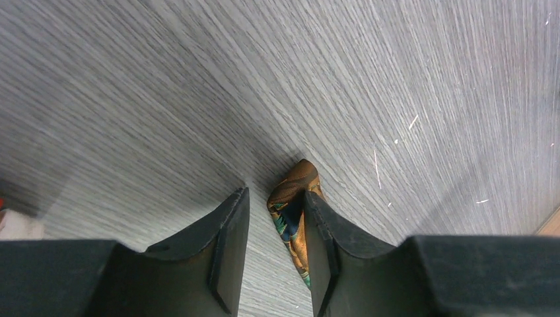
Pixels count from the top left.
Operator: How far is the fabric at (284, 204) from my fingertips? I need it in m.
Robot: 0.007 meters
